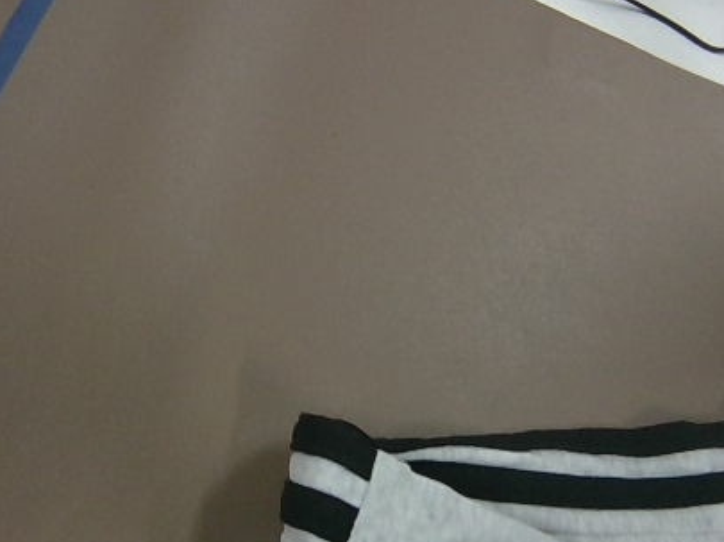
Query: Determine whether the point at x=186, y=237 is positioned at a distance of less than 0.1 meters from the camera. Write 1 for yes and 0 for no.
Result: 0
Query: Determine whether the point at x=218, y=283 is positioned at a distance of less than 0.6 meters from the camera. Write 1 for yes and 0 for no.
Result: 1
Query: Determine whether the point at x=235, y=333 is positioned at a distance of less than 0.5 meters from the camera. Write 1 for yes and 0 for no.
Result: 1
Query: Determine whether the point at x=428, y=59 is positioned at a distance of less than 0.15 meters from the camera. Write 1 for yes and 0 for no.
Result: 0
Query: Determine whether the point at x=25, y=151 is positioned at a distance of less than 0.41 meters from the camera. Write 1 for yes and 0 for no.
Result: 1
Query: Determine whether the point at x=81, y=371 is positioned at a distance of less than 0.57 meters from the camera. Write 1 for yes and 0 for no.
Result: 1
